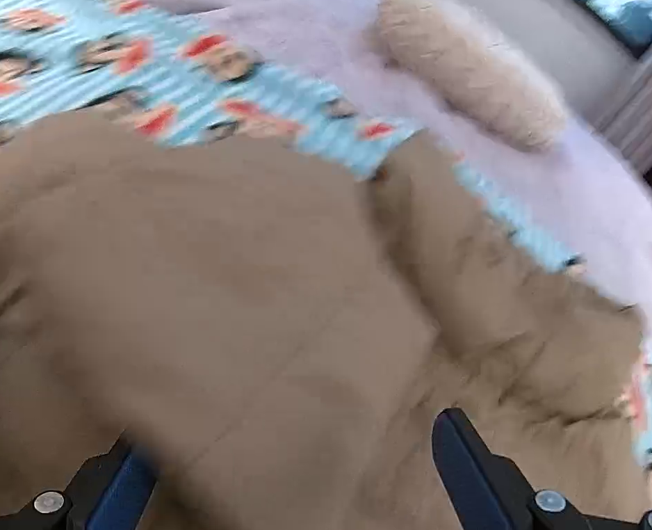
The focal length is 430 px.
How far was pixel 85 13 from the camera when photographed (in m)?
0.311

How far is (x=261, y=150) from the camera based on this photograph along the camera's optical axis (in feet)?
0.743

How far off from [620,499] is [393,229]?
236 millimetres

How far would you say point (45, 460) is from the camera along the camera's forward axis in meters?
0.106

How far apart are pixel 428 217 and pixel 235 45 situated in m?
0.261

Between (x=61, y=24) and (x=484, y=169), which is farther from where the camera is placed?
(x=484, y=169)

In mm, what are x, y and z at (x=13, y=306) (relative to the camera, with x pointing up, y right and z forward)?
(-13, -117, 130)

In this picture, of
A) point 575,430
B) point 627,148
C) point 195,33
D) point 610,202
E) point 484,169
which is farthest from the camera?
point 627,148

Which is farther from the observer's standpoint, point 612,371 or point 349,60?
point 349,60

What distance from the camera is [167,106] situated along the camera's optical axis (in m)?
0.282

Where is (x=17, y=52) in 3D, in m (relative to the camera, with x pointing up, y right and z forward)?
(0.187, -0.250, 0.256)

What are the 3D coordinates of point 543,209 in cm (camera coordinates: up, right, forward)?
(6.9, 25.7, 45.7)

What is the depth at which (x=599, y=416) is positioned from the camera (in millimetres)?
226

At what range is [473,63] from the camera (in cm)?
49.3

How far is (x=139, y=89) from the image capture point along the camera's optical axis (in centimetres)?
28.1

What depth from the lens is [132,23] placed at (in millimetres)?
324

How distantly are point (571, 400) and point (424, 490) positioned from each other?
123mm

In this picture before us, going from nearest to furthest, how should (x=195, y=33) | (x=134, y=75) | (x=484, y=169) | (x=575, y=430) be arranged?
(x=575, y=430)
(x=134, y=75)
(x=195, y=33)
(x=484, y=169)

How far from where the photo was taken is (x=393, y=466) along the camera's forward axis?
170mm

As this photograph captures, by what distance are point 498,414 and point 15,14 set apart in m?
0.509

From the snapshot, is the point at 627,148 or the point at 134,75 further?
the point at 627,148

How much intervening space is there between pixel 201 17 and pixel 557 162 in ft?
1.838

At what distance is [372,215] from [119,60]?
0.798ft
